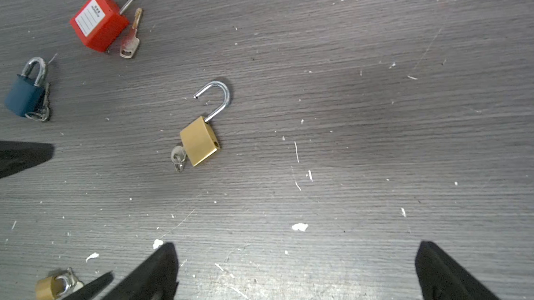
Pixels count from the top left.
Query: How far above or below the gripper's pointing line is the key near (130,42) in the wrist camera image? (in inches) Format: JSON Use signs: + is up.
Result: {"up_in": 1.3}
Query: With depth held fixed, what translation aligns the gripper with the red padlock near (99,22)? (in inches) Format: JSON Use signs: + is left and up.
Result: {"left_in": 8.0, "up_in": 2.1}
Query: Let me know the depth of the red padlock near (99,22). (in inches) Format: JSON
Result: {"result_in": 10.0}
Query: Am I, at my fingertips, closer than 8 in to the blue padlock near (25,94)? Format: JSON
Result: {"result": false}
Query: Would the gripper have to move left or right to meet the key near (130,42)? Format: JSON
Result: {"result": "left"}
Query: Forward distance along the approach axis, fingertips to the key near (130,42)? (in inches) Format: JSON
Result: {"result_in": 8.2}
